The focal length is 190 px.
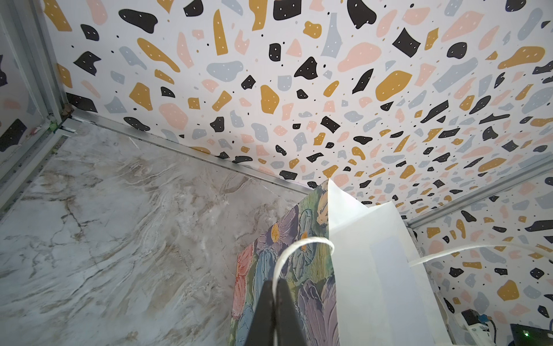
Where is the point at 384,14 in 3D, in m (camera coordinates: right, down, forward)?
(0.178, -0.249, 0.307)

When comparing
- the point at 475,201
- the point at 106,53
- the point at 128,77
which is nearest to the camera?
the point at 106,53

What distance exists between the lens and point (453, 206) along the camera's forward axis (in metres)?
0.76

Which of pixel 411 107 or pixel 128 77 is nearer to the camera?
pixel 128 77

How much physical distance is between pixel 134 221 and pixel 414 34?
0.56 m

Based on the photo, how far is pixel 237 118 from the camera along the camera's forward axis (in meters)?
0.43

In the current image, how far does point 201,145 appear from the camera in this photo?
0.49m

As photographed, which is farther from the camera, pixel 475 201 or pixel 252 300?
pixel 475 201

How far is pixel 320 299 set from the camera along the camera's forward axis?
0.536 ft

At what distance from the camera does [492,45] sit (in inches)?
13.91

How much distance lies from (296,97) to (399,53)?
196 mm

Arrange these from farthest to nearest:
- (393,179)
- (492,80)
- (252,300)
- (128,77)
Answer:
(393,179), (492,80), (128,77), (252,300)

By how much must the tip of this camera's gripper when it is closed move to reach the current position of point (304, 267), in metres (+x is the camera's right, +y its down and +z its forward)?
(0.033, 0.030, 0.104)

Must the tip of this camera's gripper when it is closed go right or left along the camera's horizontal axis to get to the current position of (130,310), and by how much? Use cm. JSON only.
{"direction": "left", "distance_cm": 20.3}

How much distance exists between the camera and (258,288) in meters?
0.28

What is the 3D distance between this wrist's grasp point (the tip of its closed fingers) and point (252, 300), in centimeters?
22.8

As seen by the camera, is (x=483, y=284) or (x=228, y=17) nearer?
(x=228, y=17)

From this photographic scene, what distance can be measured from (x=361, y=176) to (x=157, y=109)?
23.10 inches

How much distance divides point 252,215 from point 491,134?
667 millimetres

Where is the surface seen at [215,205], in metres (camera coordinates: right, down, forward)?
(-0.127, 0.048, 0.423)

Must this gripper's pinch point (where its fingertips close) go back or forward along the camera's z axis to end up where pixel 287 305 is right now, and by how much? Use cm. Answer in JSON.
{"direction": "back", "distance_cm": 1.8}

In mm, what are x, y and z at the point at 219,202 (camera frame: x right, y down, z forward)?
(-120, 42, 432)

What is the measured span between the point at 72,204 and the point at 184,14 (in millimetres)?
323

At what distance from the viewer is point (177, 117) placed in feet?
1.39

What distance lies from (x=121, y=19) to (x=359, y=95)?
430 millimetres

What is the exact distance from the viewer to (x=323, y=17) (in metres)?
0.30

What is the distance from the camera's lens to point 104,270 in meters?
0.28
